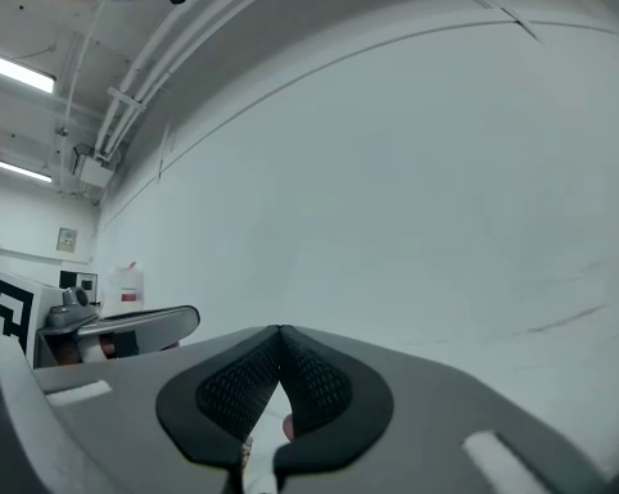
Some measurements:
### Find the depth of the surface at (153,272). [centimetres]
About 103.5 cm.

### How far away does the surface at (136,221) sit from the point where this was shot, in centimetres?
134.9 cm from the camera.

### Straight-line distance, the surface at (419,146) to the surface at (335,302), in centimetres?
My estimate is 49.8 cm.

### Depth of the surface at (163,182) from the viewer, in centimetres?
118.4 cm.

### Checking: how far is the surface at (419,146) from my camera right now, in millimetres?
Estimated at 484 mm.

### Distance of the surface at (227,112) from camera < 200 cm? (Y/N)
Y

